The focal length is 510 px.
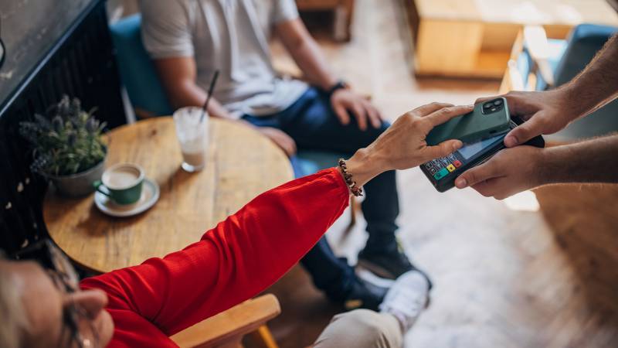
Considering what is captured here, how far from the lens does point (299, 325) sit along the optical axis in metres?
1.65

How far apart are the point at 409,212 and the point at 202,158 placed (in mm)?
1005

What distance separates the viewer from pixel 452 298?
173cm

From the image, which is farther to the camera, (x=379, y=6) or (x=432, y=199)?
(x=379, y=6)

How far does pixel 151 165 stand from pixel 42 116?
11.4 inches

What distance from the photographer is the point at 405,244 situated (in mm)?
1900

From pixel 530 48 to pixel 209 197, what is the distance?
5.24ft

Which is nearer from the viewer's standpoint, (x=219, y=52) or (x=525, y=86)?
(x=219, y=52)

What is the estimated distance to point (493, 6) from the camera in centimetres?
273

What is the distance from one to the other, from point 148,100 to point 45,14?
1.32ft

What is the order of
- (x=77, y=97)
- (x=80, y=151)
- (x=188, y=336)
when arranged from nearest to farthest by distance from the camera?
(x=188, y=336) < (x=80, y=151) < (x=77, y=97)

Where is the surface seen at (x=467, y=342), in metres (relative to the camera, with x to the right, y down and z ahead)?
(0.50, 0.53, 1.61)

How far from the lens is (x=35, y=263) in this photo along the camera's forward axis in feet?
2.13

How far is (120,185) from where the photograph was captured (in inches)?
47.4

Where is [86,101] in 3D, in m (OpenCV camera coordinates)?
(-0.71, -0.23, 1.63)

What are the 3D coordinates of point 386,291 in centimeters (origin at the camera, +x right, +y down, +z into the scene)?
(25, 39, 168)

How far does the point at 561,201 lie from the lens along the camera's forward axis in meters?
2.09

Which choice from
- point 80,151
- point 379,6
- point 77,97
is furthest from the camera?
point 379,6

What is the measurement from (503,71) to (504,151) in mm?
1985

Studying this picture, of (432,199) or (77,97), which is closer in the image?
(77,97)

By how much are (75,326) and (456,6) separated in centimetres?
256

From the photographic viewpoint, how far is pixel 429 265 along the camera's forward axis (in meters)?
1.83

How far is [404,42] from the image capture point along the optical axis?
319 cm
